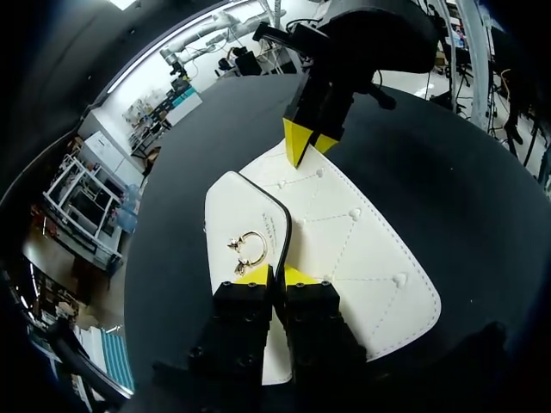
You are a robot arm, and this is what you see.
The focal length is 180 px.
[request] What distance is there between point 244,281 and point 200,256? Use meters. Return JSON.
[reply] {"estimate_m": 0.15}
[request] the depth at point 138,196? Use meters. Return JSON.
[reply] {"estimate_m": 2.81}
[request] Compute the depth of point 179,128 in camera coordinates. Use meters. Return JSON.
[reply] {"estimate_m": 0.92}
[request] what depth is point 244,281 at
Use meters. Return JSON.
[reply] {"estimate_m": 0.10}
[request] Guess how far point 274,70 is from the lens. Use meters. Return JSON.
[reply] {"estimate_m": 4.03}
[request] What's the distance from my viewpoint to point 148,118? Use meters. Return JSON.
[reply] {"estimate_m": 3.64}
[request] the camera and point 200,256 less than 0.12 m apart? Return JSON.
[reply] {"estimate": false}
